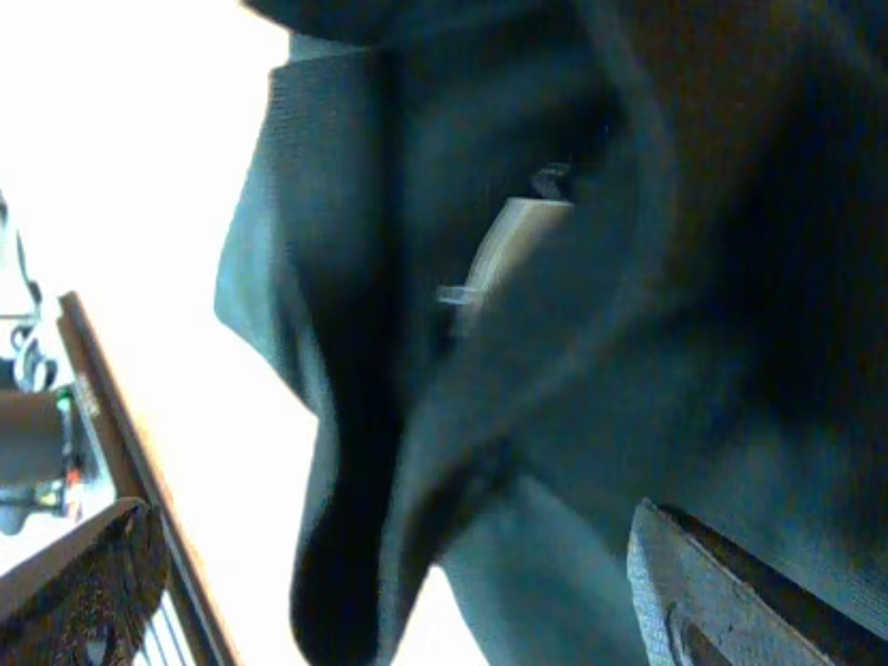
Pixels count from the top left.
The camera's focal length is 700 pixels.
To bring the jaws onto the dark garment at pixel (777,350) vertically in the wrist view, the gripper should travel 2 mm up.
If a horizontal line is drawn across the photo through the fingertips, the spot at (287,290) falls above it.
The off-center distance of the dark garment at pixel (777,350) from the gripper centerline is 75 mm right.
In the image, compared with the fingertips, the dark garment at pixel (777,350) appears higher.
